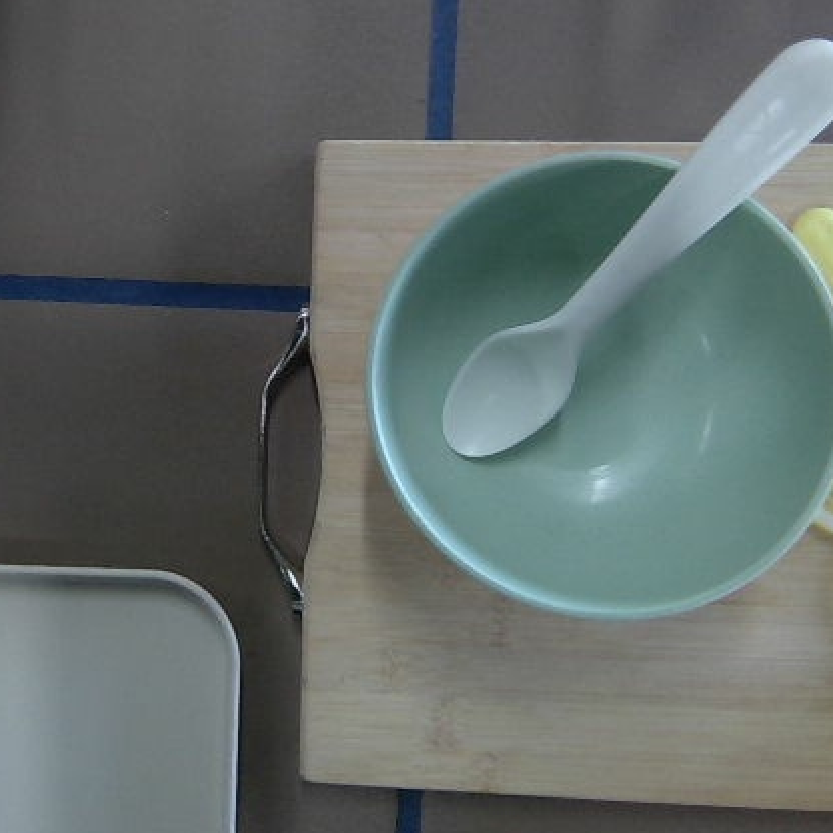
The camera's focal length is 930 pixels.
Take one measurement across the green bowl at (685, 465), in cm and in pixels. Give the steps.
True size ≈ 13.5 cm
Edges: (393, 285), (825, 490)
Apparent size = √((825 - 393)² + (490 - 285)²) = 478 px
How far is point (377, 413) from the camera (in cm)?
27.6
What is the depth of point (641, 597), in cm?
26.9
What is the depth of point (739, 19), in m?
0.35
